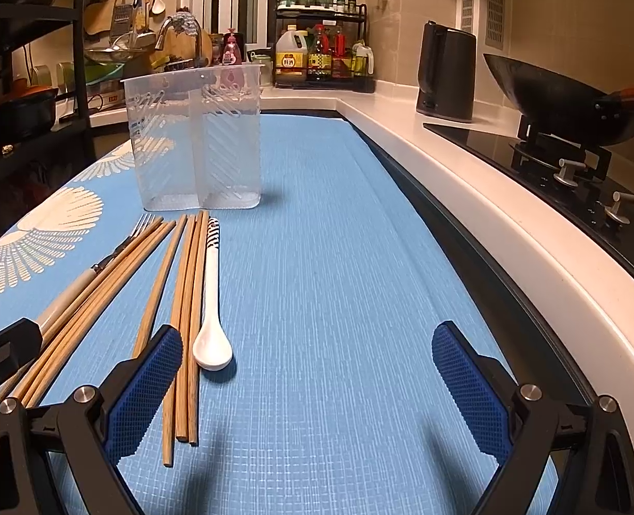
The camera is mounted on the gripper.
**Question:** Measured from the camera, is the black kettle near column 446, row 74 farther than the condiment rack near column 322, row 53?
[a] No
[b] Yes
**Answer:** a

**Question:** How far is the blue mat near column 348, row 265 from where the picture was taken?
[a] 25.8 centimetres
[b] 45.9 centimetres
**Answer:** a

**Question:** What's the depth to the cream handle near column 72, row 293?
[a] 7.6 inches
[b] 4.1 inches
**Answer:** a

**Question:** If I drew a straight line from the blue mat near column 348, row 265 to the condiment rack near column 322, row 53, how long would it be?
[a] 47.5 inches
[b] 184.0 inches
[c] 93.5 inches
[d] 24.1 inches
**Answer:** a

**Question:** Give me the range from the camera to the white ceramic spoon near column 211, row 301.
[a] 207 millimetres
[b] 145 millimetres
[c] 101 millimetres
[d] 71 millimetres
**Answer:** a

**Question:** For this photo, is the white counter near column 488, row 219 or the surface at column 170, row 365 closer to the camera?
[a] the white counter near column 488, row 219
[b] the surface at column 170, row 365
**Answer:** b

